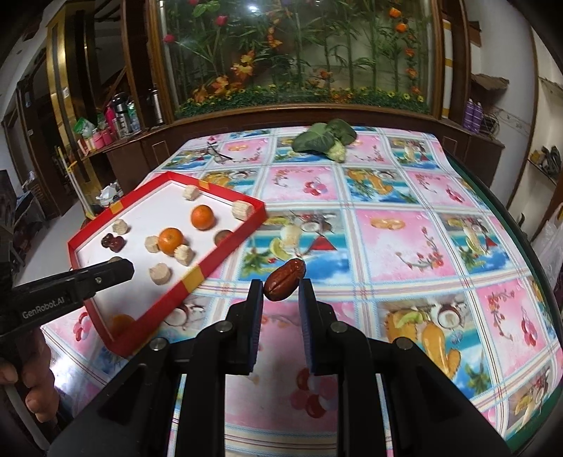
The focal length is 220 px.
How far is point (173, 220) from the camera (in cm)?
29.6
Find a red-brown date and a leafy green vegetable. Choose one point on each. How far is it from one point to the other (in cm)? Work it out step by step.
Red-brown date: at (282, 281), depth ~ 11.3 cm
Leafy green vegetable: at (341, 129), depth ~ 39.9 cm
Offset in the image plane ~ 27.0 cm
Depth offset = 39.9 - 11.3 = 28.6 cm
Straight-line distance = sqrt(offset in the image plane**2 + depth offset**2) = sqrt(27.0**2 + 28.6**2) = 39.3 cm
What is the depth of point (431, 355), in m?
0.13
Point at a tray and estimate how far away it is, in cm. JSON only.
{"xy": [155, 207], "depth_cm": 32.7}
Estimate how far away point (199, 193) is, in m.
0.35
